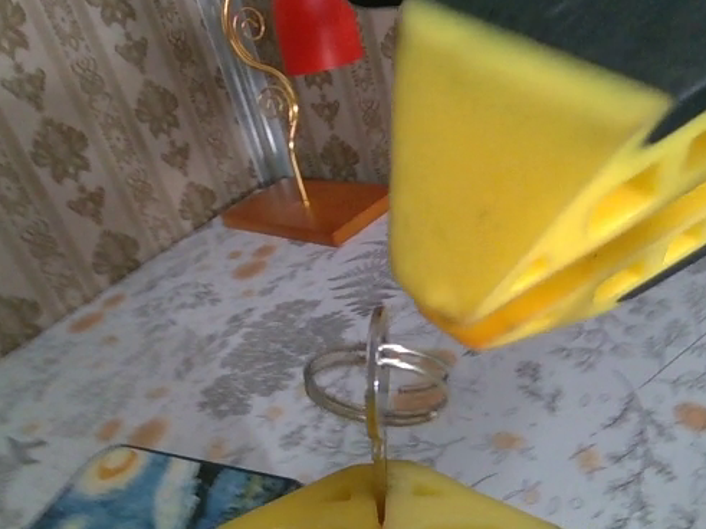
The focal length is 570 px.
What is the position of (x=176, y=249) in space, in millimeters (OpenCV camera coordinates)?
(-229, -19, 738)

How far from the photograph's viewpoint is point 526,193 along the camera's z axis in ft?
0.199

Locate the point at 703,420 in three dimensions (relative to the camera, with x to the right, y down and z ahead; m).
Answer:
(0.196, 0.087, 0.304)

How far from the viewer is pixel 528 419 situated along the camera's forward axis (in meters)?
0.339

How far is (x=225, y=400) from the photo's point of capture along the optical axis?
431 millimetres

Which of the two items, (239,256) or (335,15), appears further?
(239,256)

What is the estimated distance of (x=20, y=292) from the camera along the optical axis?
0.617 metres

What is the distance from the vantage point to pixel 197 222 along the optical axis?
31.98 inches

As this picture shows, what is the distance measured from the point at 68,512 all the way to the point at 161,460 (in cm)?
4.6

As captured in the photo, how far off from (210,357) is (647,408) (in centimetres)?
34.1

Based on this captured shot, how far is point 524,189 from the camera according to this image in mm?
61

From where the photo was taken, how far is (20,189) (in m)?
0.612

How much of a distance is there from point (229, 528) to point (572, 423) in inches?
11.89

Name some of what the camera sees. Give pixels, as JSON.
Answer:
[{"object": "key ring", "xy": [374, 370]}]

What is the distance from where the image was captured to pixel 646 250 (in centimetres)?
8.1

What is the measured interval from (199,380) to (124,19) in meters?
0.483

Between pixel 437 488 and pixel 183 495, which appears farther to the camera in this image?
pixel 183 495

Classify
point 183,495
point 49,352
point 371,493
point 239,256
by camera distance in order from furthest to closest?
point 239,256, point 49,352, point 183,495, point 371,493
